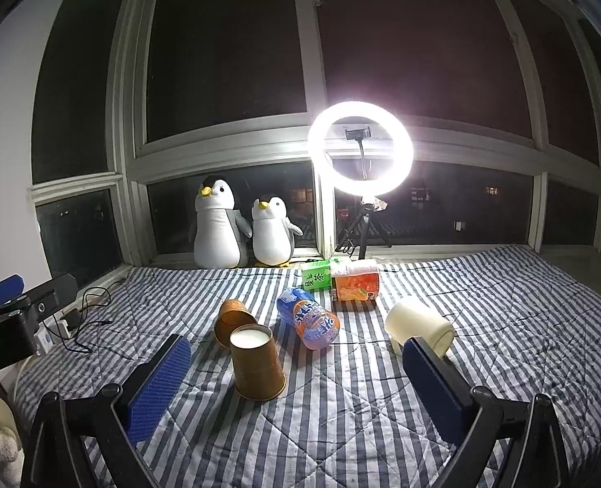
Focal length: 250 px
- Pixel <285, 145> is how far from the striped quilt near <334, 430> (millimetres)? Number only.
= 714
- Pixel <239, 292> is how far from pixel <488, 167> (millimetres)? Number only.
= 918
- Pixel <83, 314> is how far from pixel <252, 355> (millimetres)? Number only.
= 575
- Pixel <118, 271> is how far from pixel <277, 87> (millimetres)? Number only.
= 863
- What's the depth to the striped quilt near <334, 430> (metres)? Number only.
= 0.234
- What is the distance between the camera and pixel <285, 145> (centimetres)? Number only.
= 72.5
